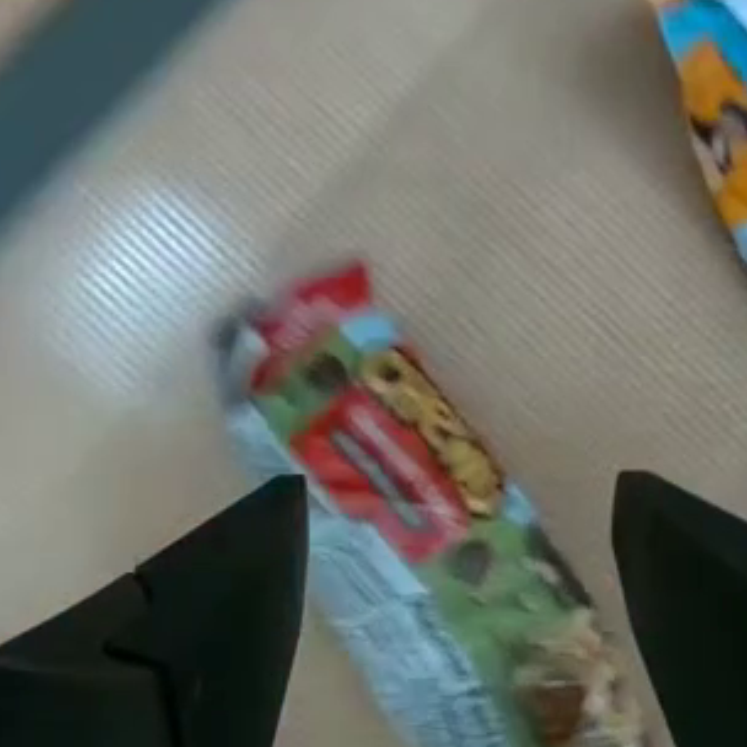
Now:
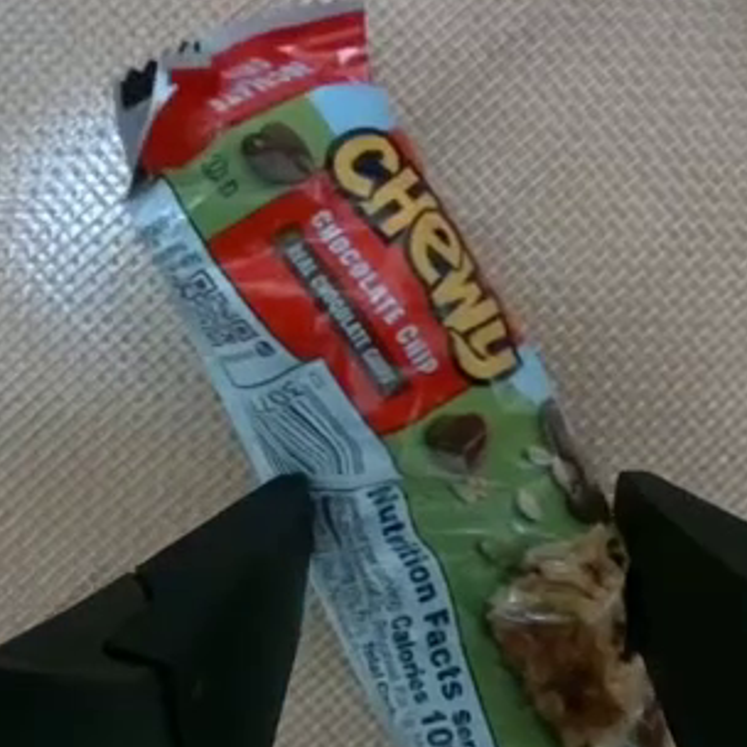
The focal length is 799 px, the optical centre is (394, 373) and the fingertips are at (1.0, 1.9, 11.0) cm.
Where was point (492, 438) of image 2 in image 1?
[494, 555]
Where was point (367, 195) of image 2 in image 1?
[387, 392]
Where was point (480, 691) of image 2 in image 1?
out of view
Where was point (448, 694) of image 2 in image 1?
out of view
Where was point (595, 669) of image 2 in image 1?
[594, 719]
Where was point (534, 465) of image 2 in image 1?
[527, 571]
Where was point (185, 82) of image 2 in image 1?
[260, 330]
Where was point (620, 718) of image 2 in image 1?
out of view
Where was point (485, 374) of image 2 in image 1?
[485, 511]
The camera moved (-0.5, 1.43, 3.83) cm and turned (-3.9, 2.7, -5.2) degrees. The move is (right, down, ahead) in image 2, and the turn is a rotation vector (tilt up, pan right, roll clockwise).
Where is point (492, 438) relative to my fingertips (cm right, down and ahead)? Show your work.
Match in image 1: (494, 555)
Lens distortion: small
Corrected for the turn = (494, 555) rotated by (3.9, -2.7, 5.2) degrees = (441, 504)
Shift in y = 504 - 438 = 66 px
Pixels from centre = 504 - 373 = 131 px
Depth = (focal length × move down - pixels from centre × move ahead) / shift = (799 × 1.43 - 131 × 3.83) / 66 = (1142.57 - 501.73) / 66 = 640.84 / 66 = 9.7 cm
Right of the camera = (x - centre x) × depth / focal length = (492 - 394) × 9.7 / 799 = 1.2 cm
Down from the camera = (y - centre y) × depth / focal length = (438 - 373) × 9.7 / 799 = 0.8 cm
Offset = (right, down, depth) - fingertips = (1.2, 0.8, 9.7) - (1.0, 1.9, 11.0) = (0.2, -1.1, -1.3) cm
Between the fingers? maybe
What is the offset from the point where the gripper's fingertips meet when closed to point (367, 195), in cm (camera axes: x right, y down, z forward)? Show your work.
Match in image 1: (387, 392)
Lens distortion: small
Corrected for the turn = (387, 392) rotated by (3.9, -2.7, 5.2) degrees = (350, 335)
Shift in y = 335 - 195 = 140 px
Pixels from centre = 335 - 373 = -38 px
Depth = (focal length × move down - pixels from centre × move ahead) / shift = (799 × 1.43 - (-38) × 3.83) / 140 = (1142.57 - (-145.54)) / 140 = 1288.11 / 140 = 9.2 cm
Right of the camera = (x - centre x) × depth / focal length = (367 - 394) × 9.2 / 799 = -0.3 cm
Down from the camera = (y - centre y) × depth / focal length = (195 - 373) × 9.2 / 799 = -2.0 cm
Offset = (right, down, depth) - fingertips = (-0.3, -2.0, 9.2) - (1.0, 1.9, 11.0) = (-1.3, -3.9, -1.8) cm
Between the fingers? no
